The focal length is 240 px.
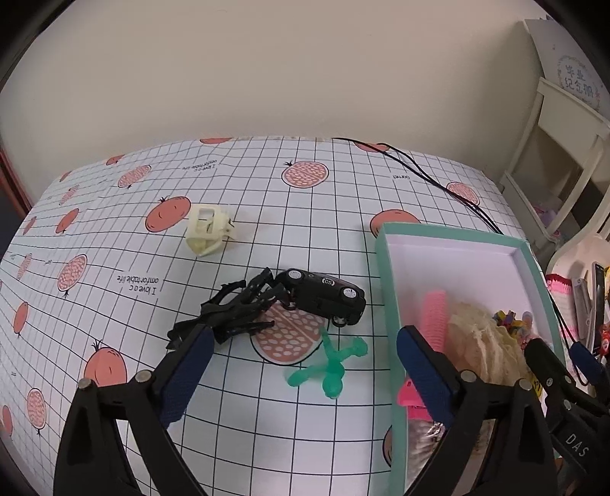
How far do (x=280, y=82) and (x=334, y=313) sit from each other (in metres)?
0.391

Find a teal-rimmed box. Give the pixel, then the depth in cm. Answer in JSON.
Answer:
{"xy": [385, 275], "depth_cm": 19.2}

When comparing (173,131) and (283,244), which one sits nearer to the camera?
(283,244)

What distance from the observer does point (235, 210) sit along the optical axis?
26.2 centimetres

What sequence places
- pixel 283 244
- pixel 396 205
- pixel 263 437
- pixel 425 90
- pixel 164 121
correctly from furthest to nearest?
pixel 164 121 > pixel 425 90 > pixel 396 205 > pixel 283 244 > pixel 263 437

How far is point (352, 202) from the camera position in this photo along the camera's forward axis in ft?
0.895

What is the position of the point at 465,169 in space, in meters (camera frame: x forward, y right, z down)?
(0.345, 0.309, -0.178)

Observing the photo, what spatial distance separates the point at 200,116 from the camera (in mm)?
373

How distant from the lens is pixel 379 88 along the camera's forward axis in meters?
0.314

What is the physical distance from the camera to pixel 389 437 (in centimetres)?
13.1

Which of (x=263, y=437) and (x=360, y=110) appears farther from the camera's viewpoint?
(x=360, y=110)

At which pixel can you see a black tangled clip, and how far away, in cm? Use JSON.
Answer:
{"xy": [228, 312], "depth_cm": 16.0}

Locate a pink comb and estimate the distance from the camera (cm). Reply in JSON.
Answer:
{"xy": [435, 316], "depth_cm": 15.6}

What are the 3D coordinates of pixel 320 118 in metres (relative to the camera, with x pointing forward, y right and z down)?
(0.376, 0.030, -0.267)

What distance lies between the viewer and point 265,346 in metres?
0.174

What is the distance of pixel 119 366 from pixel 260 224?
0.686 feet

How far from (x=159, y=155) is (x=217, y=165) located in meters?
0.166

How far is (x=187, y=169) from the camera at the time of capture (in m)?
0.322

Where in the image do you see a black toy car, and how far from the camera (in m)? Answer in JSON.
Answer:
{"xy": [324, 295], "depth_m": 0.171}

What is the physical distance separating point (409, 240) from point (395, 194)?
3.65 inches

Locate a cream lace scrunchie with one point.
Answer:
(480, 339)

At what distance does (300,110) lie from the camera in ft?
1.202
